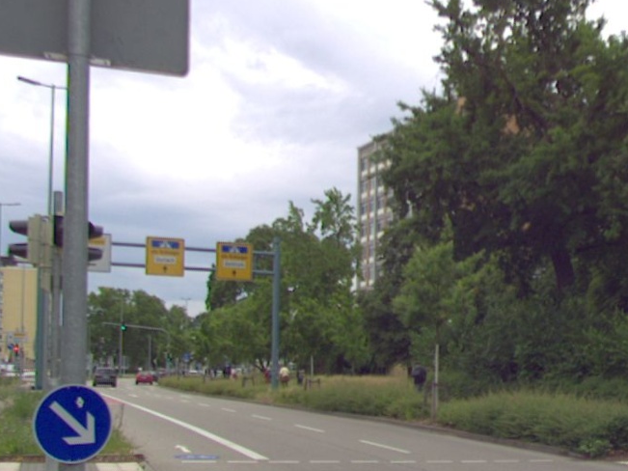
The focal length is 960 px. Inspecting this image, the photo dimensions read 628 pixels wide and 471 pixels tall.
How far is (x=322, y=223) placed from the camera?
78.4 m

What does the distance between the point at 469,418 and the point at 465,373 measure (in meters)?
19.0

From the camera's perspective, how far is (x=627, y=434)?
17.6 metres

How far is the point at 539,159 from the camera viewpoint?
1332 inches

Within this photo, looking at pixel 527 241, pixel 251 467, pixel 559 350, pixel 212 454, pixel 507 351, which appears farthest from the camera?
pixel 527 241

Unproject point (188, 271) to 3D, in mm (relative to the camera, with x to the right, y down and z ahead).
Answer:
(-5733, 1738, 46912)

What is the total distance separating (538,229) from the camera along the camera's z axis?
38827 mm

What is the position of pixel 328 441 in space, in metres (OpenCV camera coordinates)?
(0.34, 4.44, 21.26)

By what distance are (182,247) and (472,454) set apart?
96.3 feet

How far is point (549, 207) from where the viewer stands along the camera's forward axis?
37.8 metres

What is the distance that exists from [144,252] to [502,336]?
17.9 metres

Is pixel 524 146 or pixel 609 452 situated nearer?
pixel 609 452

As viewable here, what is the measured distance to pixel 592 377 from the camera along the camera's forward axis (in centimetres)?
3109

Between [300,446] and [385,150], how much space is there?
2079cm

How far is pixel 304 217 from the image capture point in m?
78.8

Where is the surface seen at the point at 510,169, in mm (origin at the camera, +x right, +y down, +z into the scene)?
(7004, -2307, 33885)

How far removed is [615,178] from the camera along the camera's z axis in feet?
105

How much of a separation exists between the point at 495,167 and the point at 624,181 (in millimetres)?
5064

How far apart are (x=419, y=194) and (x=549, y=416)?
17798 mm

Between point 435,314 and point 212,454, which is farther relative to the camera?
point 435,314

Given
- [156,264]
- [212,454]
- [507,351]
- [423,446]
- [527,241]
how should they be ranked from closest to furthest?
[212,454] < [423,446] < [507,351] < [527,241] < [156,264]

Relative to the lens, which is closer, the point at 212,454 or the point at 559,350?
the point at 212,454

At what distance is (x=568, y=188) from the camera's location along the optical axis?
33.6 meters
